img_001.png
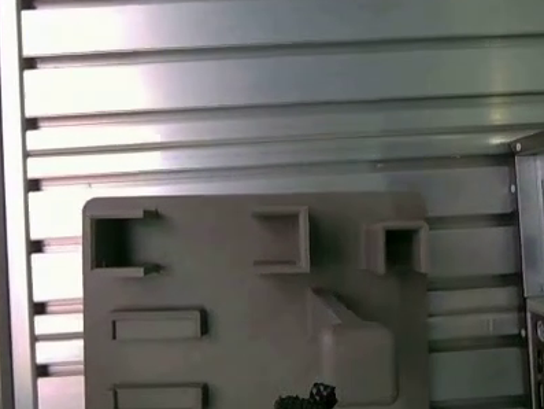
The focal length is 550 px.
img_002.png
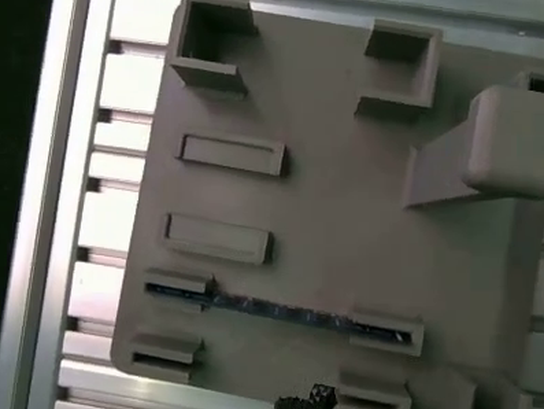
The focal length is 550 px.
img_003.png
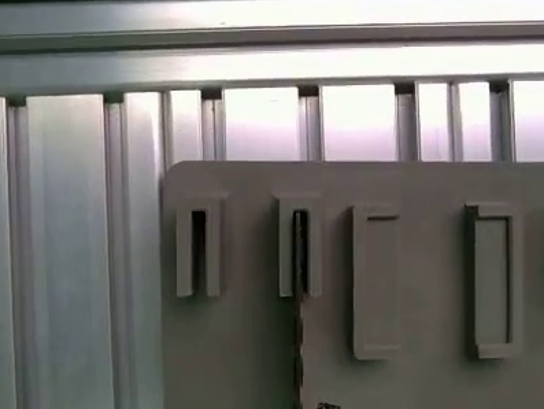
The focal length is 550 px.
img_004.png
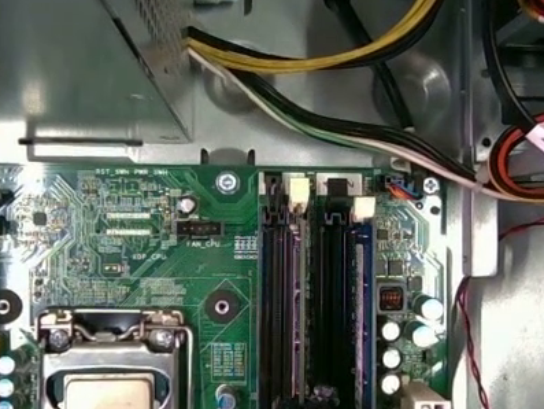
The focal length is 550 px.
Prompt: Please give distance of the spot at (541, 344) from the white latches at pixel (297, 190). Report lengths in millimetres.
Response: Approx. 120 mm.

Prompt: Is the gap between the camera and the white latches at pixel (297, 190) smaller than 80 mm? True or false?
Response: False.

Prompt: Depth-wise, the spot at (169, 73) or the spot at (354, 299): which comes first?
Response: The spot at (169, 73).

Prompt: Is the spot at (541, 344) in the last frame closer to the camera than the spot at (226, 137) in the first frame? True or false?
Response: True.

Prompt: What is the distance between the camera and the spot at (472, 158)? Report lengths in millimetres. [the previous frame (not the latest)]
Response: Approx. 223 mm.

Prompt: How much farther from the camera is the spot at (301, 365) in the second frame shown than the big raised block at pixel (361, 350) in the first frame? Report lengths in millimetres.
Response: 84 mm.

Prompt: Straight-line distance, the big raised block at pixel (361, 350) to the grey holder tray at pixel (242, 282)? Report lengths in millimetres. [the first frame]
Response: Approx. 146 mm.

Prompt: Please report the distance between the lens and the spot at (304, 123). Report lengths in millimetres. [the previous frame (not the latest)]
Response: Approx. 221 mm.

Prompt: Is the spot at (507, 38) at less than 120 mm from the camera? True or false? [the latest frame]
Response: False.

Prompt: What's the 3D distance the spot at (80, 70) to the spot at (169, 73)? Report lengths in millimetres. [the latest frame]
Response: Approx. 33 mm.

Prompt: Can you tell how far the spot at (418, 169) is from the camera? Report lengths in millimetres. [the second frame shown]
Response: Approx. 273 mm.

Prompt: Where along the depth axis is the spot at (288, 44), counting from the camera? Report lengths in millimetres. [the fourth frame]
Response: Approx. 206 mm.

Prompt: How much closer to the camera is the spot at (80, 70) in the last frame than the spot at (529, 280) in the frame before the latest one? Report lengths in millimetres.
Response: 113 mm.

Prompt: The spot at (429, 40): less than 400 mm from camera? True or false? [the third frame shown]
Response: True.

